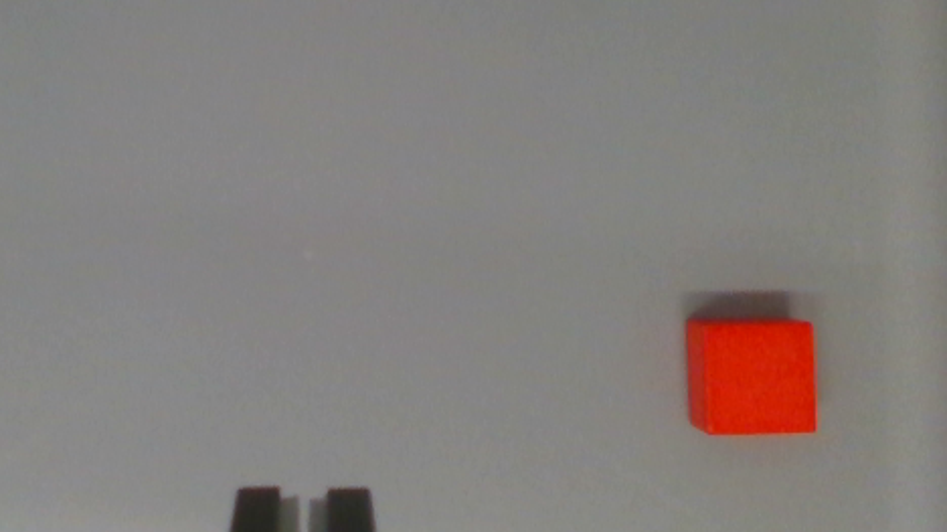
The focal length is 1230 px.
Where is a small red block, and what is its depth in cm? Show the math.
Pixel: (751, 369)
Endpoints: (689, 377), (814, 377)
Size in pixels = 814 - 689 = 125 px
Actual size ≈ 4.8 cm
Distance from the camera = focal length × actual size / size in pixels = 1230 × 4.8 / 125 = 47.2 cm
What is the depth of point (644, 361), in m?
0.513
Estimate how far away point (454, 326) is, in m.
0.508
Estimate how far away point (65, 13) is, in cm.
50.5
